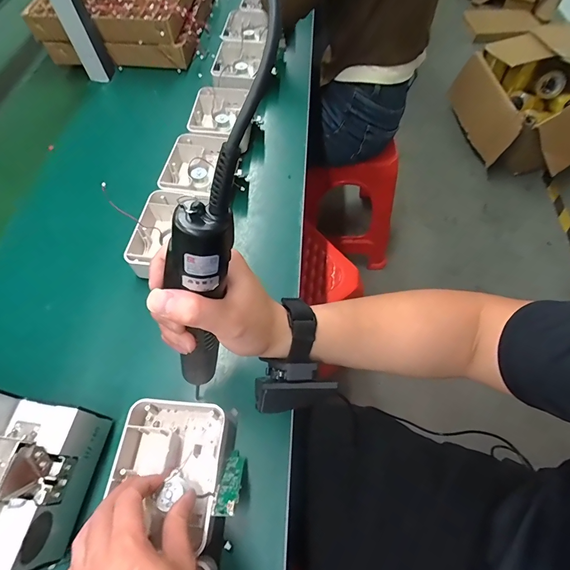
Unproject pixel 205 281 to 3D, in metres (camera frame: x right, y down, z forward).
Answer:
(-0.053, -0.003, 0.227)

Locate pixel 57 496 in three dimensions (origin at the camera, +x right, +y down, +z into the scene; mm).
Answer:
(-196, 183, 297)

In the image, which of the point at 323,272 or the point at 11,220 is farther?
the point at 323,272

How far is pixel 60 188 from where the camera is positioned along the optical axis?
559mm

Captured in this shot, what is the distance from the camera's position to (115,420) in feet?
1.248

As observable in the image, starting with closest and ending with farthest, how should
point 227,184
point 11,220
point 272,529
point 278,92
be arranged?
point 227,184
point 272,529
point 11,220
point 278,92

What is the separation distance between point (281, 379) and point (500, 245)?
4.585 feet

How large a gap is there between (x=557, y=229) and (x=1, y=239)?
1731 mm

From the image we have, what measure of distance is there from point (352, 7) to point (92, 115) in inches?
22.49

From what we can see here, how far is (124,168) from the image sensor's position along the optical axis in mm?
558

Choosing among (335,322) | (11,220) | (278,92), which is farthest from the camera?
(278,92)

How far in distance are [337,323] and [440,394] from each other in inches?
12.32

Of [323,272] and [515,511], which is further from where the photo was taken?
[323,272]

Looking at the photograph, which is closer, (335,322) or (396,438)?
(335,322)

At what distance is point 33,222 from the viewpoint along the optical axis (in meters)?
0.518

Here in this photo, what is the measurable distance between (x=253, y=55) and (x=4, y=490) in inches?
30.69

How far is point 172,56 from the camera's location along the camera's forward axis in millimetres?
678

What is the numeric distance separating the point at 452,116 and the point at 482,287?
30.60 inches

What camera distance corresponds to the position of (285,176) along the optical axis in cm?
58.1

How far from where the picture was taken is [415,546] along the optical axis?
40.9cm

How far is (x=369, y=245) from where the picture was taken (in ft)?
4.019

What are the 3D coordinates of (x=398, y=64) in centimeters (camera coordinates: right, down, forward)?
(25.3, -49.4, 77.1)

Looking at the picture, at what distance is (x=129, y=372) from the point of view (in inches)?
16.39
